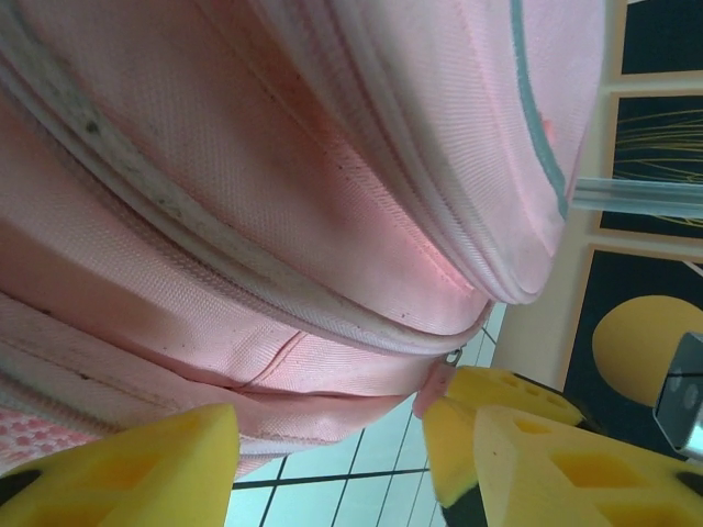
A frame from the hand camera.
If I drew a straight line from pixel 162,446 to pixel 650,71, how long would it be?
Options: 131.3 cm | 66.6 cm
66.6 cm
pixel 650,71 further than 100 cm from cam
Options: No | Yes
No
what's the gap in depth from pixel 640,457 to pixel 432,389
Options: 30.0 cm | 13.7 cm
13.7 cm
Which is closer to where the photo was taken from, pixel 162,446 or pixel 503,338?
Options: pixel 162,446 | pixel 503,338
pixel 162,446
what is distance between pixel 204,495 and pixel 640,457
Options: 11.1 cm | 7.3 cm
7.3 cm
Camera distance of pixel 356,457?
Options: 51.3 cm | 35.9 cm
35.9 cm
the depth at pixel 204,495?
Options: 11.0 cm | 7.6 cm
7.6 cm
